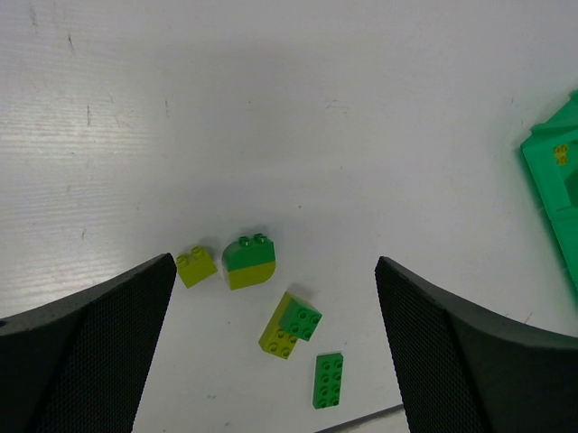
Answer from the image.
**If the two vertical halves of the frame changed places, would the yellow-green lego seen at x=195, y=266 be found to the right of the centre line?**
yes

**Would pulling the yellow-green lego seen at x=195, y=266 toward the long dark green lego seen at x=328, y=364 mean dragging it to the left in the image?**
no

**Sorting the long dark green lego seen at x=328, y=364 and the yellow-green lego seen at x=195, y=266 by pixel row counted from the top, largest first, which ends up first in the list: the long dark green lego seen at x=328, y=364 or the yellow-green lego seen at x=195, y=266?**
the long dark green lego

